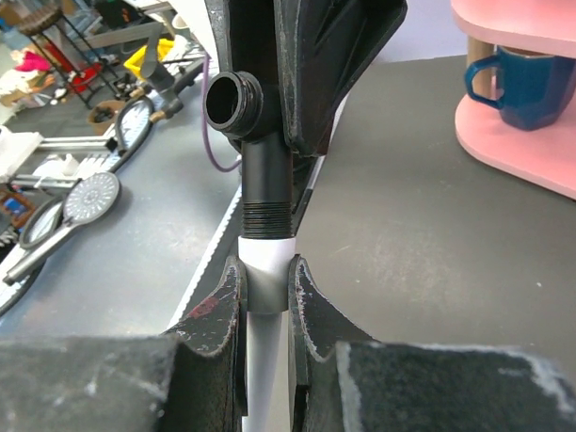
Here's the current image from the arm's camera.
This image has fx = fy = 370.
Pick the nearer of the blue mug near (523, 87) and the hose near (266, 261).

The hose is the nearer one.

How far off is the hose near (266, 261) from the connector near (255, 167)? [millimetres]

Just about 35 mm.

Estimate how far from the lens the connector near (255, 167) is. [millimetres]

The connector near (255, 167) sits about 137 mm away.

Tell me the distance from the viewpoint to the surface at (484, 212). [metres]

0.441 m from the camera.

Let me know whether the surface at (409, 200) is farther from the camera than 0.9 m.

no

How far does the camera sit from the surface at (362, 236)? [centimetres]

I'd say 48.1 cm.

